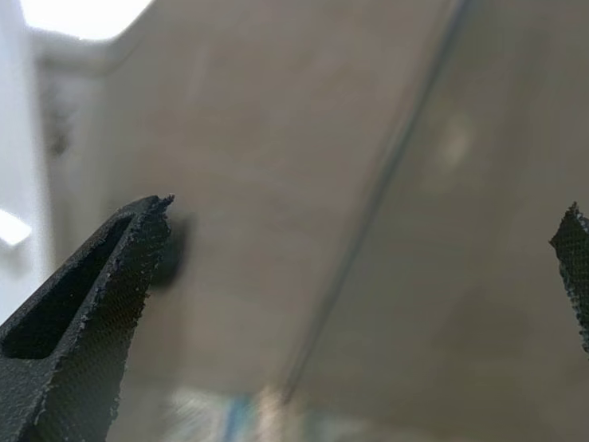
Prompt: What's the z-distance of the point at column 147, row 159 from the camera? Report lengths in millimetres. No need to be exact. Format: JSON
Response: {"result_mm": 676}

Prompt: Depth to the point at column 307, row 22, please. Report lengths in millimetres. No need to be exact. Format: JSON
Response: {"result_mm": 589}

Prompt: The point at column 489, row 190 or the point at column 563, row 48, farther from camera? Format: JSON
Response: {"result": "point at column 489, row 190"}

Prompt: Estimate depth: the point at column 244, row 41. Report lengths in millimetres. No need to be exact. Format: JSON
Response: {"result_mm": 601}

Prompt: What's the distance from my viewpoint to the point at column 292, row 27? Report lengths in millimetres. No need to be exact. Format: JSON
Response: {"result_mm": 593}

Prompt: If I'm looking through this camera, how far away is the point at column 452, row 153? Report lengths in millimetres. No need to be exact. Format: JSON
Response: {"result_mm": 605}

